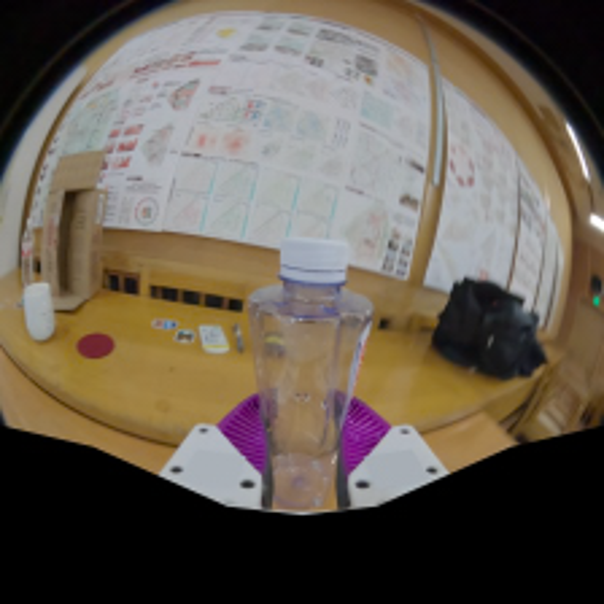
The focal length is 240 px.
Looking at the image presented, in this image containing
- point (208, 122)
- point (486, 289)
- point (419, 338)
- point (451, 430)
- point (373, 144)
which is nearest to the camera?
point (451, 430)

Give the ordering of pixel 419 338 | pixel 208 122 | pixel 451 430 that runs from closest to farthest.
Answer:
pixel 451 430, pixel 208 122, pixel 419 338

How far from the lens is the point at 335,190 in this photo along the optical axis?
0.655 meters

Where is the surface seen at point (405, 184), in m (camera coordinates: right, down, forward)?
(0.366, -0.412, 0.704)

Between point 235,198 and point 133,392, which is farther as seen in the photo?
point 235,198

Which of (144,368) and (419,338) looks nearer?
(144,368)

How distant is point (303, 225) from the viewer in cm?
66.7

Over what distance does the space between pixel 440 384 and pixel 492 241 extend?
936 millimetres

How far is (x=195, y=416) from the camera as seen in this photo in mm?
265

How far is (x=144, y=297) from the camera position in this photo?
0.575 metres

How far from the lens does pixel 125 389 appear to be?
0.252 m

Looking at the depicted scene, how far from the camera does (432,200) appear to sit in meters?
0.750

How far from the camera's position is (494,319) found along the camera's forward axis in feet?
1.675

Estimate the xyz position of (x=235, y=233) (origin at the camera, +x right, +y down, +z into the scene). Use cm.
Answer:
(-18.8, -19.2, 63.1)

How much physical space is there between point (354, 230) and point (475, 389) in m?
0.609

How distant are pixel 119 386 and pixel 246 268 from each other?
0.499 m

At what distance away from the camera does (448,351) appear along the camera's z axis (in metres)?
0.665

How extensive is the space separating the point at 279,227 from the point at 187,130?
1.425ft

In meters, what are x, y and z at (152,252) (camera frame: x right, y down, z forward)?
(-0.452, -0.148, 0.596)

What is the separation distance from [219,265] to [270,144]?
0.393 m

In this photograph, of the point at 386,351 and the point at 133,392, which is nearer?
the point at 133,392

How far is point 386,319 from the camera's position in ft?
2.797

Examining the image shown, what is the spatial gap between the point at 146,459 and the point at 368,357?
20.85 inches
